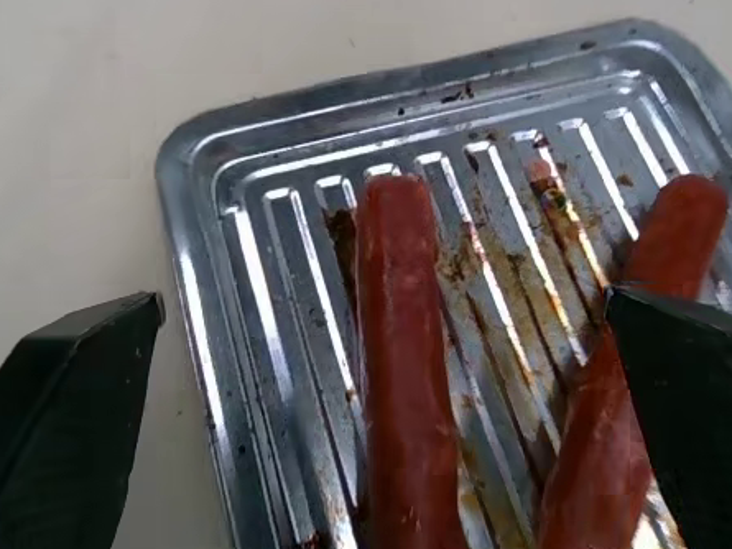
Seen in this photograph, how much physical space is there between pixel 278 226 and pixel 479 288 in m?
0.048

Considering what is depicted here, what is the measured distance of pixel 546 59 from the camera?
6.31 inches

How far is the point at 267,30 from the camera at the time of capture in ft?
0.548

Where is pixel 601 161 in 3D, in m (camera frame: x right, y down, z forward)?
(0.057, -0.028, 0.158)

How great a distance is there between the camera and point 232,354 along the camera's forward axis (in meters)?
0.133

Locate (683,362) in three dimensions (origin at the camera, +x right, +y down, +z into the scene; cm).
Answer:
(3.8, 1.1, 7.9)

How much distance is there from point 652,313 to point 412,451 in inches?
2.00

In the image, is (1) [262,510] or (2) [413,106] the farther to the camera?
(2) [413,106]

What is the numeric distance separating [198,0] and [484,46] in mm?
77

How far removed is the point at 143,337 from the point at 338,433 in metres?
0.052

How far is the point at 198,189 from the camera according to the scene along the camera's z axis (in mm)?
144

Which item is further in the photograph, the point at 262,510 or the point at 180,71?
the point at 180,71

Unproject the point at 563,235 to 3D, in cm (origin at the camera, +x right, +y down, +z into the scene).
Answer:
(4.6, -0.9, 15.3)

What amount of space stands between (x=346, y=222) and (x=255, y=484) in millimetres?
60

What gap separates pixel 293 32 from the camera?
6.59 inches

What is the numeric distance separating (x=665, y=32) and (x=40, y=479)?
16.7 centimetres

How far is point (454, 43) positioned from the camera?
0.555 ft

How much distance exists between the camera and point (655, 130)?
0.160 metres

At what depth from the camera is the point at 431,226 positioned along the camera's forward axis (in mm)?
143

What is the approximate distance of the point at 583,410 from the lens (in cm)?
13.2
